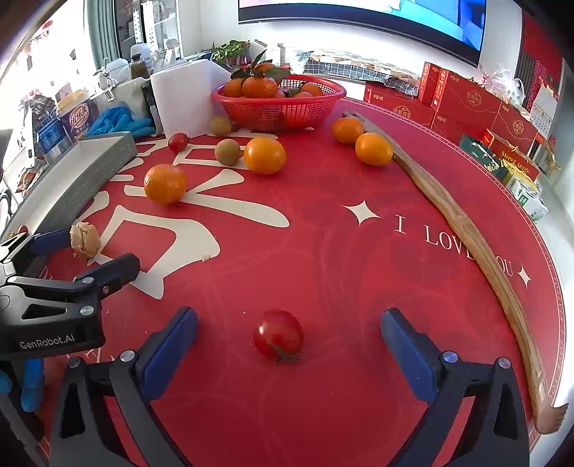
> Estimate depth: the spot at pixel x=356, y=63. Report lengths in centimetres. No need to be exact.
101cm
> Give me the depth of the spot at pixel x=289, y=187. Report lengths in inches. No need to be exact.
7in
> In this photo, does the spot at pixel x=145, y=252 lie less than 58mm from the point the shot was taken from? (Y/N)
N
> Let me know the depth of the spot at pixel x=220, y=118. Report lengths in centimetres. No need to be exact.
22cm
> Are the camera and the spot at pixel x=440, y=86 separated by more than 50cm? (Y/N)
Y
